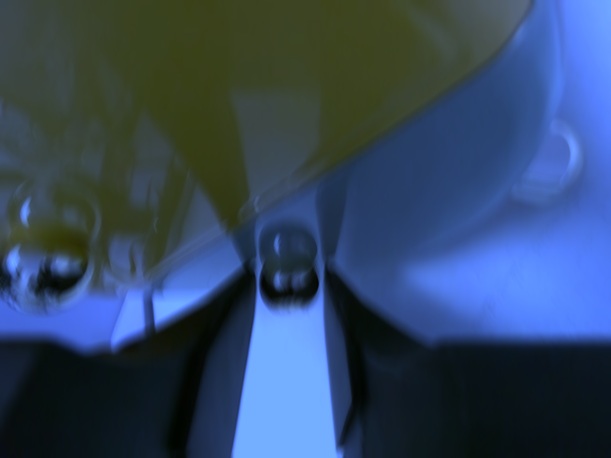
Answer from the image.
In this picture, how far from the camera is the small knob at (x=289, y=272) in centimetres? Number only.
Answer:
13.3
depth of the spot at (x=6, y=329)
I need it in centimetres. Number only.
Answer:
61.5
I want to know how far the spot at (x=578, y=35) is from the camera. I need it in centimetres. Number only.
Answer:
12.5
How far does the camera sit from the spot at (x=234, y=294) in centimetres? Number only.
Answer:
11.1
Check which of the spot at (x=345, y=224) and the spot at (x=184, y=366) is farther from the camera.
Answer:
spot at (x=345, y=224)
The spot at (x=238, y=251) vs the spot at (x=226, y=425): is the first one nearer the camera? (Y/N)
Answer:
N
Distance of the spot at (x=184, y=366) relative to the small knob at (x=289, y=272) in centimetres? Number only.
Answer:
7.4
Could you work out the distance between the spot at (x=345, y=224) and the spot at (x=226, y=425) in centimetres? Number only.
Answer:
6.0
